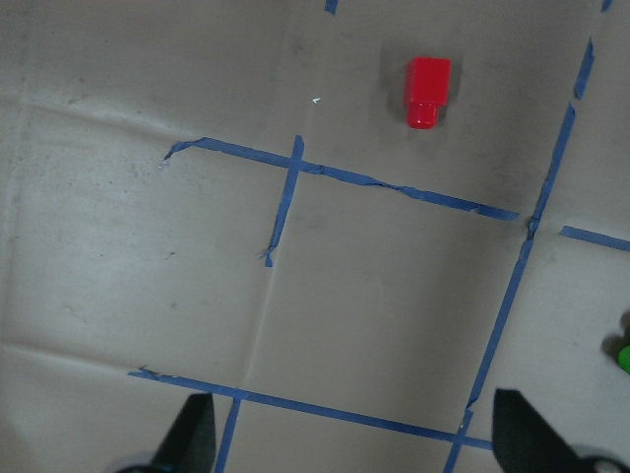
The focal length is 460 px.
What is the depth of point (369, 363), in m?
0.47
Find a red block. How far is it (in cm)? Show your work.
Pixel: (427, 73)
Opposite edges: (422, 128), (429, 57)
Apparent span = √((429 − 422)² + (128 − 57)²) = 71 px
Actual span ≈ 5.8 cm
Distance from the camera = focal length × actual span ÷ apparent span = 460 × 5.8 ÷ 71 = 37.6 cm
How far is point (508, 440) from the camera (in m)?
0.13
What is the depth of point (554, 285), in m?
0.46
